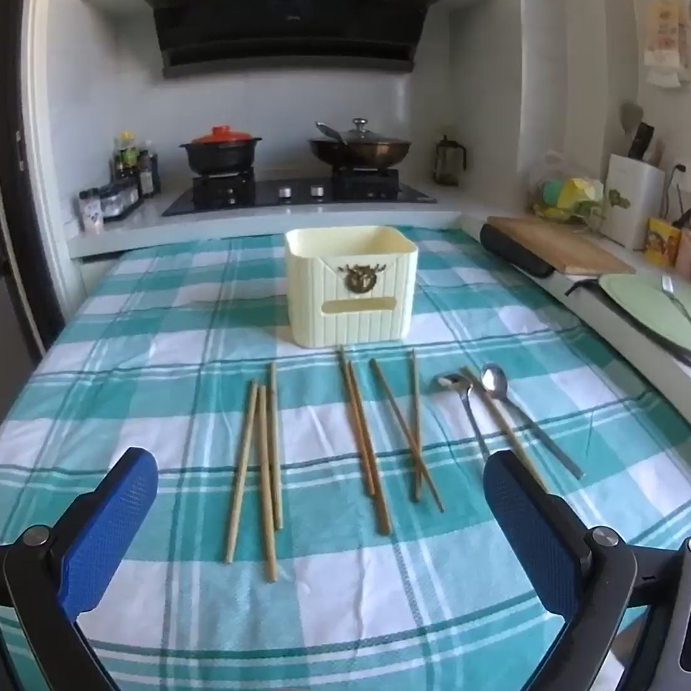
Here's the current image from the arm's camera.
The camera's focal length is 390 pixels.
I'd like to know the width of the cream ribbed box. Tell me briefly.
Just about 15.9 cm.
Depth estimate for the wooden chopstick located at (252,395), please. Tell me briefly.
I'd estimate 42.5 cm.
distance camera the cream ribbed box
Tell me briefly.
The depth is 46.3 cm.
